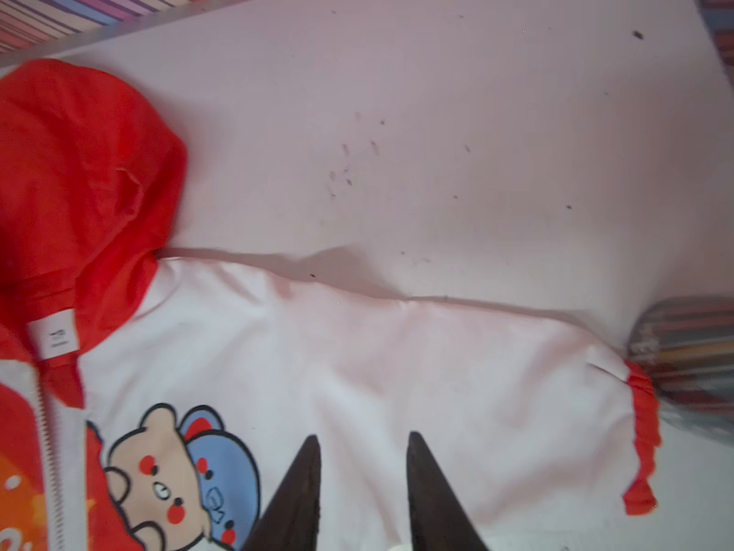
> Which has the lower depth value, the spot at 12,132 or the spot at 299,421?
spot at 299,421
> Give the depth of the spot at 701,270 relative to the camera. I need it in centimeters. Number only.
22.1
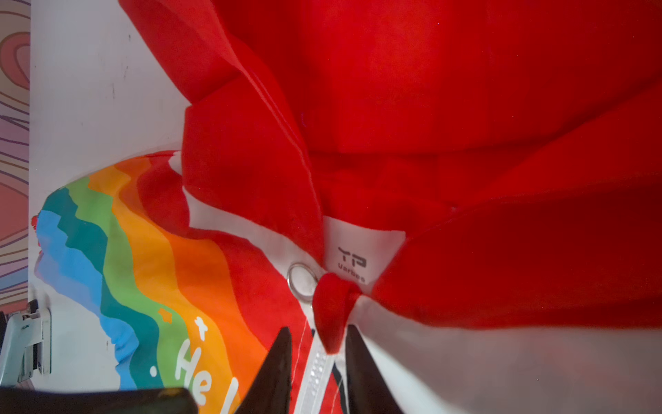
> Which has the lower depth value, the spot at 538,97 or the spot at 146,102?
spot at 538,97
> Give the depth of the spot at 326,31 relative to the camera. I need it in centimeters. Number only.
10.1
